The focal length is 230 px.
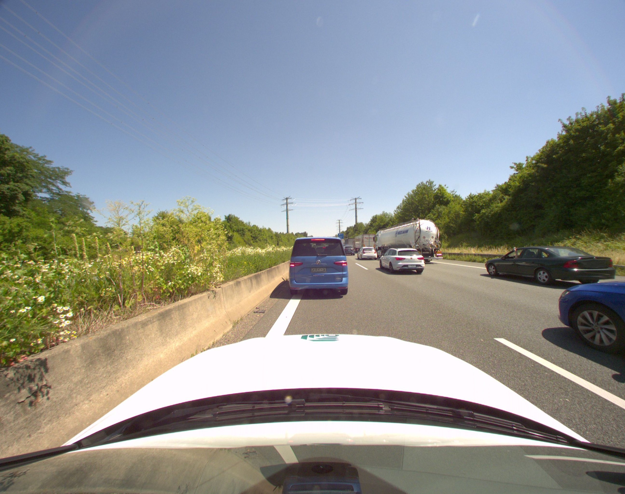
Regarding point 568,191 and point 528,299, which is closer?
point 528,299

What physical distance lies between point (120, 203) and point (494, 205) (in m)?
33.4

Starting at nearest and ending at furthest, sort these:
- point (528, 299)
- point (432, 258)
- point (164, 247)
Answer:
point (528, 299) → point (432, 258) → point (164, 247)

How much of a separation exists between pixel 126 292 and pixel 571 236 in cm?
2654

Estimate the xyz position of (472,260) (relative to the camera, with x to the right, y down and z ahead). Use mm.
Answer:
(14110, 1332, 21193)

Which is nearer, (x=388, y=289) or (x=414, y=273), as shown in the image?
(x=388, y=289)

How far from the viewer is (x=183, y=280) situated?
3859 mm

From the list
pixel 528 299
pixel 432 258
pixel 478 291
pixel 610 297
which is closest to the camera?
pixel 610 297

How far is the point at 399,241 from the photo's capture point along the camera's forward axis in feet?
77.6

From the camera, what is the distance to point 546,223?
20.7 meters

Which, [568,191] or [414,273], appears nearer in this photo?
[414,273]

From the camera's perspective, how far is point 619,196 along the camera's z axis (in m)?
16.4

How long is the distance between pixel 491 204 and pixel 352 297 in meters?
34.4

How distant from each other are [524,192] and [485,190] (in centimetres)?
1034

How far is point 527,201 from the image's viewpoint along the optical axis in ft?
77.1

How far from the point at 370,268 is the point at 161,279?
14111mm

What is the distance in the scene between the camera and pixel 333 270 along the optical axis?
23.4ft

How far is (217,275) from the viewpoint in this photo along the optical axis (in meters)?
4.31

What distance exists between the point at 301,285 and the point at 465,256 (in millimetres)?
21443

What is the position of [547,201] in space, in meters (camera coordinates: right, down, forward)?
(21.10, -4.03, 21.39)

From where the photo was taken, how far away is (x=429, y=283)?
31.4 feet

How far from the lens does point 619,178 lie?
16242 mm

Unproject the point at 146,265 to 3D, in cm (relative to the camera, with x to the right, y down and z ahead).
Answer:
(-232, 26, 318)
